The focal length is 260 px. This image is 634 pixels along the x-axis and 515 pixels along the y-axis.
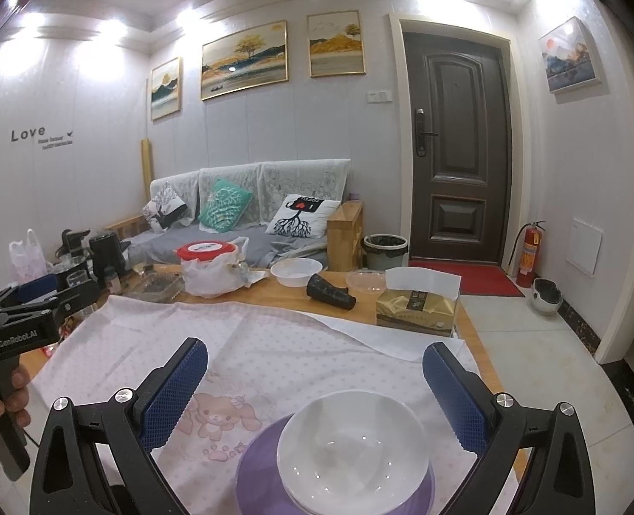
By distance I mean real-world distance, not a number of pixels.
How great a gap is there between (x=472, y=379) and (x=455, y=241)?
7.269 feet

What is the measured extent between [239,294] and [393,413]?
0.55 metres

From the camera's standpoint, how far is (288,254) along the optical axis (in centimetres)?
130.1

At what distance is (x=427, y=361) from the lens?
0.329 ft

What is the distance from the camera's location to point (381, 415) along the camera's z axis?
20.0cm

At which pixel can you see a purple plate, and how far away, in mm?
[259, 480], 192 mm

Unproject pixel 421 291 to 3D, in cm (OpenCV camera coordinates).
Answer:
(20.0, 6.4, 47.2)

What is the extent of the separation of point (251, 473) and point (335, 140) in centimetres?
188.7

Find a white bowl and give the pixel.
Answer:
(354, 452)

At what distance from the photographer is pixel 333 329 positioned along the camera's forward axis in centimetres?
50.0

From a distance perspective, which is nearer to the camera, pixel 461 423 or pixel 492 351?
pixel 461 423

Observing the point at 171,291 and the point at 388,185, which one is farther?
the point at 388,185

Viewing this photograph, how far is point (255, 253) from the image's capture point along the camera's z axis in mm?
1325

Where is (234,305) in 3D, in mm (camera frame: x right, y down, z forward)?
(-193, 113, 587)

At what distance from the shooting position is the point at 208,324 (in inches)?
20.88

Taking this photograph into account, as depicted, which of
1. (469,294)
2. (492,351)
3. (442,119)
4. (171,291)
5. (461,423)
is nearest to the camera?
(461,423)

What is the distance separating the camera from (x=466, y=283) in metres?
1.67

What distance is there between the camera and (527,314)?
4.034 ft

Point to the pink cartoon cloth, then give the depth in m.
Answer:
[271,344], 0.471 m

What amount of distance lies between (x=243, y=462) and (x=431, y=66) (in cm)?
240.2
